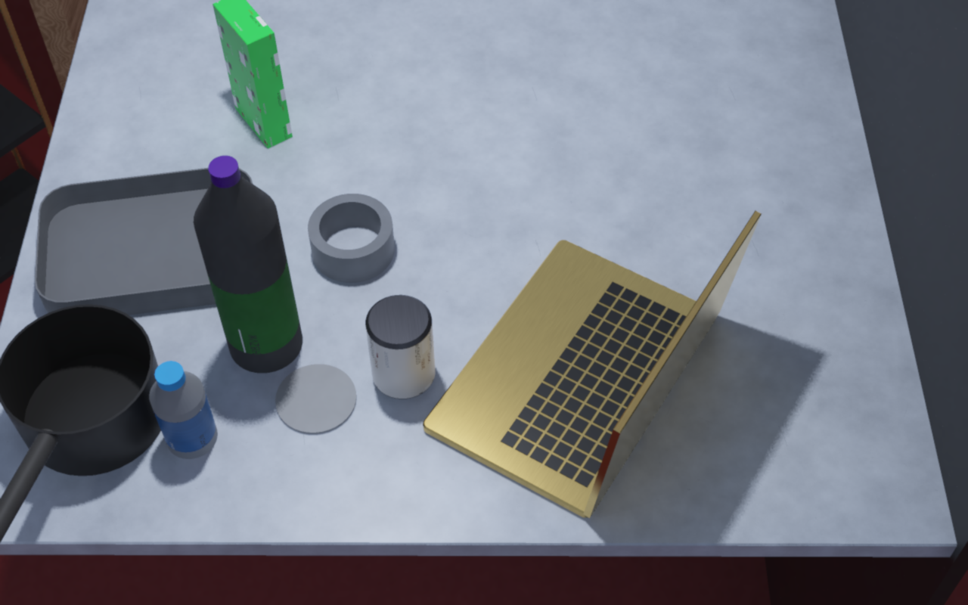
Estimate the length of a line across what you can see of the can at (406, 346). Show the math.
Physical size ≈ 7.2 cm
Edges: (368, 349), (433, 344)
Size in the image = √((433 - 368)² + (349 - 344)²) = 65 px
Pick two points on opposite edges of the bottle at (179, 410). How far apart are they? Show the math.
Physical size ≈ 5.6 cm
Edges: (156, 418), (207, 401)
Size in the image = √((207 - 156)² + (418 - 401)²) = 54 px
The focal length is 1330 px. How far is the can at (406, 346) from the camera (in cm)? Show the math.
Distance = focal length × physical size / size in the image = 1330 × 7.2 / 65 = 147.3 cm
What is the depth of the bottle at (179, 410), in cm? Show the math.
Distance = focal length × physical size / size in the image = 1330 × 5.6 / 54 = 137.9 cm
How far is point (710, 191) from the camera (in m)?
1.720
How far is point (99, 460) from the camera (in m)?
1.455
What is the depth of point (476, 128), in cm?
178.8
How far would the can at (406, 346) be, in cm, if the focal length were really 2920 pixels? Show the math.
Distance = focal length × physical size / size in the image = 2920 × 7.2 / 65 = 323.4 cm
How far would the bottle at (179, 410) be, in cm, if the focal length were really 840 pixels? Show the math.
Distance = focal length × physical size / size in the image = 840 × 5.6 / 54 = 87.1 cm
